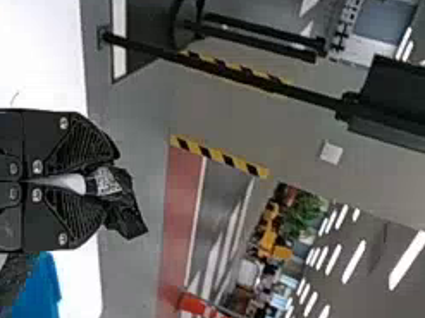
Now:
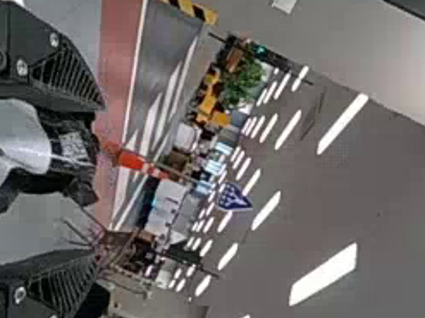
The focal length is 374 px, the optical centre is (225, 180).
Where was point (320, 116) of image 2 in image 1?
[386, 246]
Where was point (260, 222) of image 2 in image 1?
out of view
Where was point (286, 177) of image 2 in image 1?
[359, 316]
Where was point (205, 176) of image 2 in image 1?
[271, 311]
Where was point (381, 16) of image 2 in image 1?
out of view
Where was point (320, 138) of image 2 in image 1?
[390, 270]
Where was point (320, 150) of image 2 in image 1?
[393, 284]
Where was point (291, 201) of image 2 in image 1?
out of view
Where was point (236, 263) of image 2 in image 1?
out of view
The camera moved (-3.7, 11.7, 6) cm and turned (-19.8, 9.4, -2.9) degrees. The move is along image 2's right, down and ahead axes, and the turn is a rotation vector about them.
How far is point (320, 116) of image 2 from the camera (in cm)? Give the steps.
Match in image 1: (386, 246)
Lens distortion: small
Corrected for the turn = (386, 246) rotated by (19.8, -9.4, 2.9) degrees = (317, 121)
Parallax in y = 121 - 116 = 5 px, too small to triangulate
Depth ≈ 619.6 cm
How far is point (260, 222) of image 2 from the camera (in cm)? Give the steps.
Match in image 1: out of view, so can't triangulate
Depth ≈ 663.2 cm
